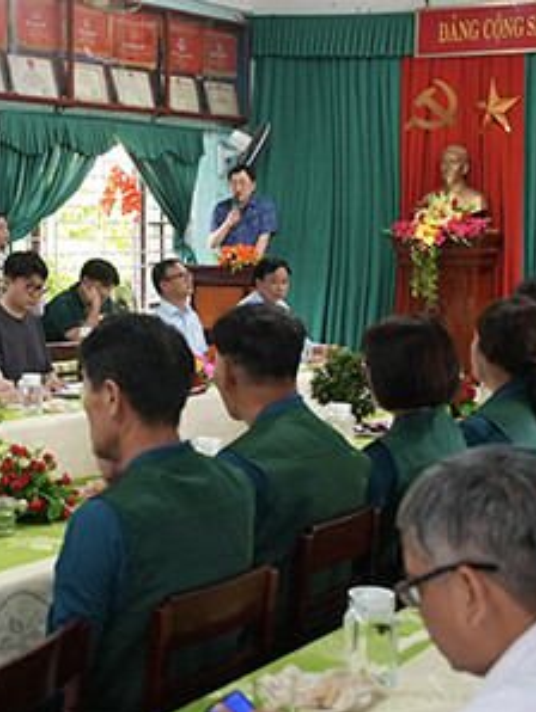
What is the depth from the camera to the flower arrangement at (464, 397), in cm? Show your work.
Edges: (471, 375), (454, 419)
Physical size parallel to the image plane ≈ 18.2 cm
Apparent size = √((471 − 454)² + (419 − 375)²) = 47 px
Focal length ≈ 1310 px
Depth = focal length × physical size / apparent size = 1310 × 18.2 / 47 = 507.3 cm
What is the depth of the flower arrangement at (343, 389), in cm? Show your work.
Edges: (356, 351), (356, 421)
Physical size parallel to the image plane ≈ 28.5 cm
Apparent size = 421 − 351 = 70 px
Depth = focal length × physical size / apparent size = 1310 × 28.5 / 70 = 533.4 cm
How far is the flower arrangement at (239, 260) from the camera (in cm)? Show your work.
Edges: (217, 260), (261, 255)
Physical size parallel to the image plane ≈ 31.0 cm
Apparent size = √((261 − 217)² + (260 − 255)²) = 44 px
Depth = focal length × physical size / apparent size = 1310 × 31.0 / 44 = 923.0 cm
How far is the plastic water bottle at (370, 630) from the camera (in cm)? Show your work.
Edges: (379, 586), (378, 681)
Physical size parallel to the image plane ≈ 16.9 cm
Apparent size = √((379 − 378)² + (681 − 586)²) = 95 px
Depth = focal length × physical size / apparent size = 1310 × 16.9 / 95 = 233.0 cm
